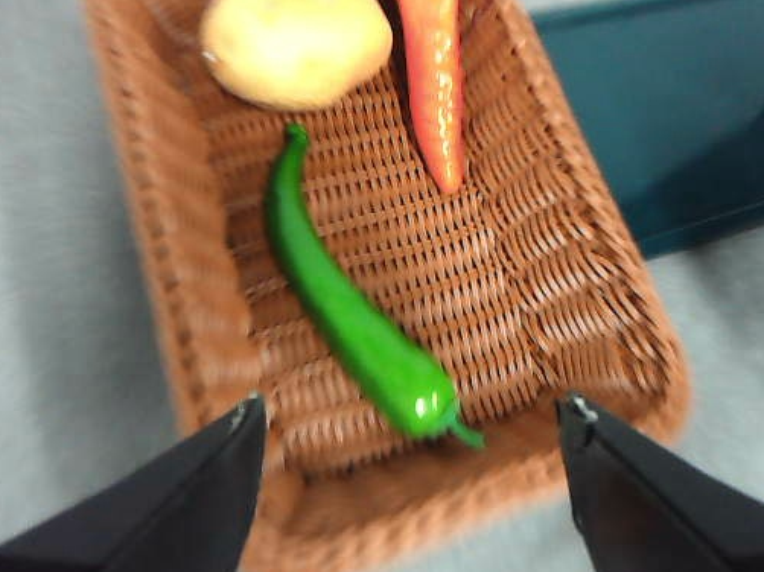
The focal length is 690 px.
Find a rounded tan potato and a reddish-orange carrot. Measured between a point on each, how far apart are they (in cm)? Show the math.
Rounded tan potato: at (296, 35), depth ≈ 30.2 cm
Reddish-orange carrot: at (431, 26), depth ≈ 33.1 cm
Offset across the image ≈ 6.2 cm
Depth offset = 33.1 − 30.2 = 2.9 cm
Distance = √(offset across the image² + depth offset²) = √(6.2² + 2.9²) = 6.8 cm
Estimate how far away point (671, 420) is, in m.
0.27
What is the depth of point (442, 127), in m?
0.34
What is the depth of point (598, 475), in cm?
11.1
